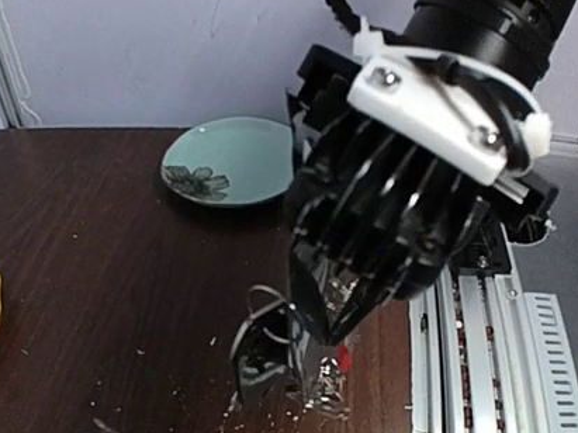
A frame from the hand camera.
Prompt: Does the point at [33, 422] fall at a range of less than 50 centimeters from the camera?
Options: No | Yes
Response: Yes

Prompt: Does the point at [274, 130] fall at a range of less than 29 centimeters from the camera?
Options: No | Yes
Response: No

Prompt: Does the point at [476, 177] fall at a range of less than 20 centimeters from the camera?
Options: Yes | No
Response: Yes

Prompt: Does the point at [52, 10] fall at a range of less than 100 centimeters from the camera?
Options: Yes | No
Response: Yes

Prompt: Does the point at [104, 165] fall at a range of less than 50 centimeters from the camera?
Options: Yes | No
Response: No

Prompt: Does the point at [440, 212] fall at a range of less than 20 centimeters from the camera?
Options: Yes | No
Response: Yes

